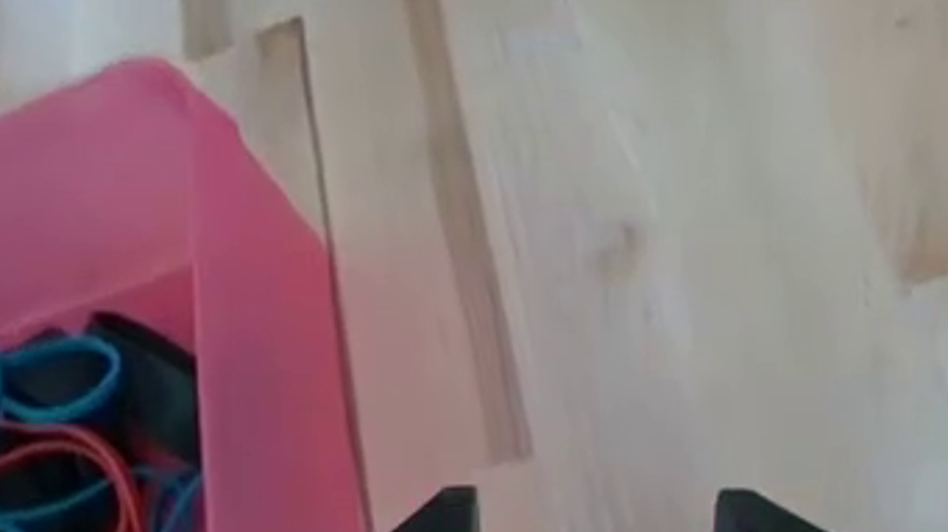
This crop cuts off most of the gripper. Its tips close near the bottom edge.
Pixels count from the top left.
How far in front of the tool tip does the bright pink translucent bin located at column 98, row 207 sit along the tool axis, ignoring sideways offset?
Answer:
13.9 centimetres
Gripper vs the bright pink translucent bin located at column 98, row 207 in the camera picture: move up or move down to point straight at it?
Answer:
Up
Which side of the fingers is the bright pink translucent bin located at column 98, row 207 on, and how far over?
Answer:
12.0 centimetres left
